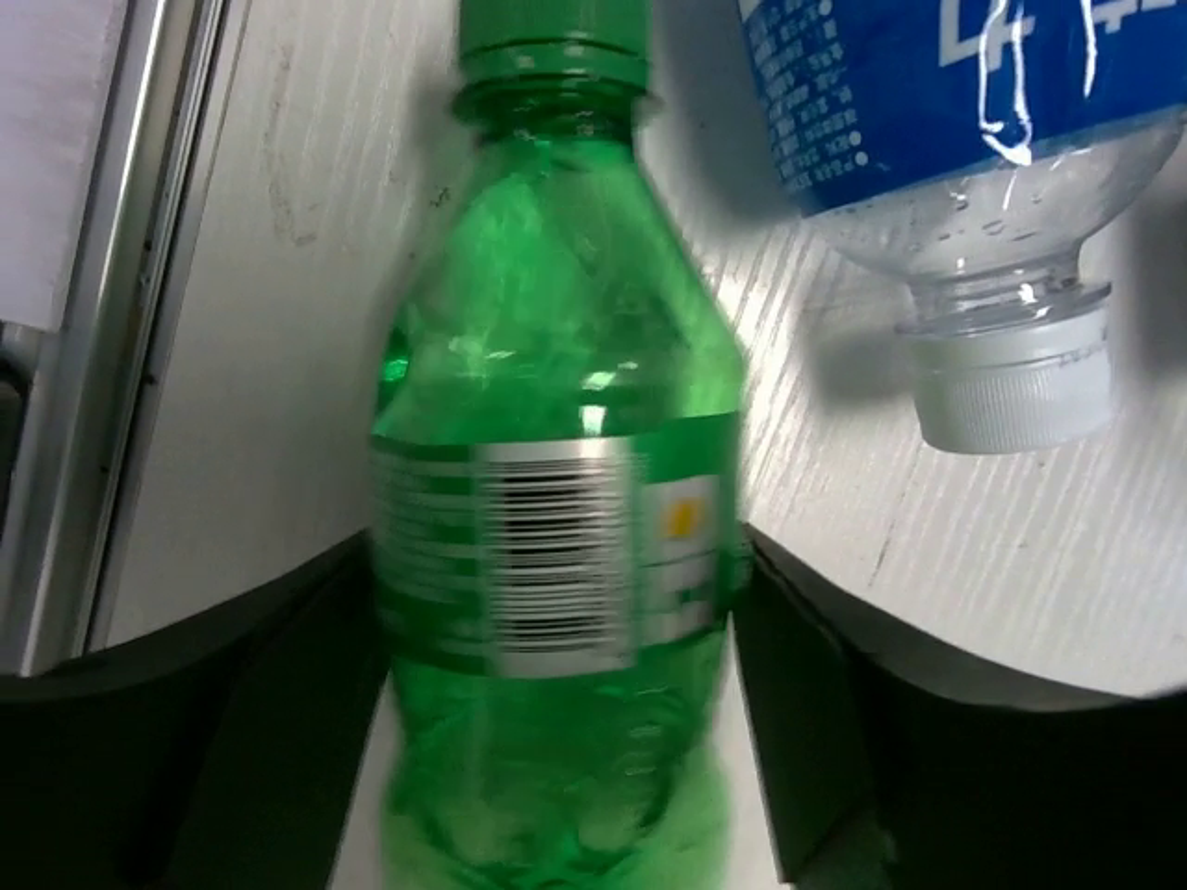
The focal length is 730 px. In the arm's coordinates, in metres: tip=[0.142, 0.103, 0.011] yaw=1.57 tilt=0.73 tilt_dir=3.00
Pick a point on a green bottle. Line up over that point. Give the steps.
Green bottle: at (559, 412)
Spot straight below the gripper: (563, 536)
Gap right in the image ≈ -0.004 m
Gap up in the image ≈ 0.030 m
Image right, in the arm's axes = (cos(yaw), sin(yaw)) = (cos(1.57), sin(1.57)) = (0.001, 1.000)
Image up, in the arm's axes = (-sin(yaw), cos(yaw)) = (-1.000, 0.001)
Move = gap right * image right + gap up * image up = -0.004 * (0.001, 1.000) + 0.030 * (-1.000, 0.001) = (-0.030, -0.004) m
New position = tip + move = (0.142, 0.103) + (-0.030, -0.004) = (0.112, 0.099) m
Distance to move = sqrt((-0.030)^2 + (-0.004)^2) = 0.030 m
Lined up before moving (within 0.02 m)? 0.030 >= 0.02, so no
